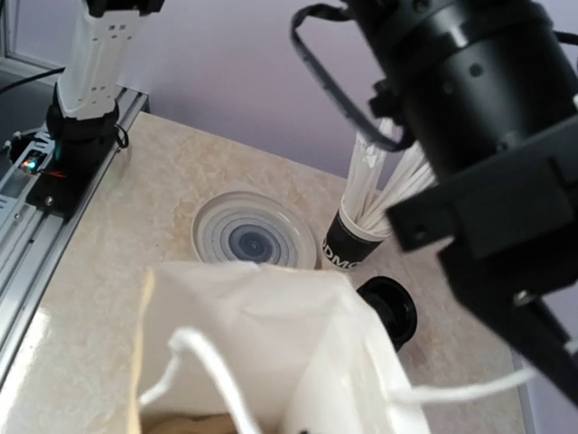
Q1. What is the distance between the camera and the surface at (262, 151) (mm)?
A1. 821 mm.

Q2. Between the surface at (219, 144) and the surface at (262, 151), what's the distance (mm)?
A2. 78 mm.

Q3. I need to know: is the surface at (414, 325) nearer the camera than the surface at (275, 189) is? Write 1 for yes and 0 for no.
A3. 1

